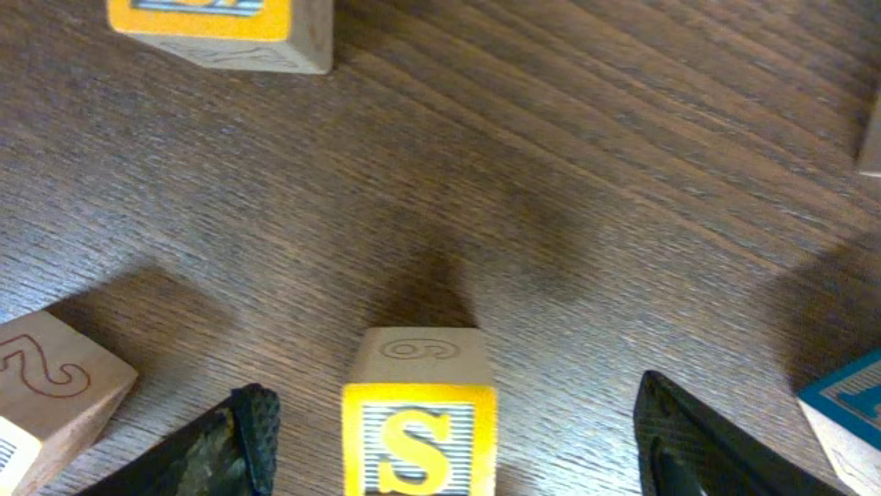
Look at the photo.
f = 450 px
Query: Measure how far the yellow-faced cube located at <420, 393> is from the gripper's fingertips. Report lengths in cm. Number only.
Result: 1.0
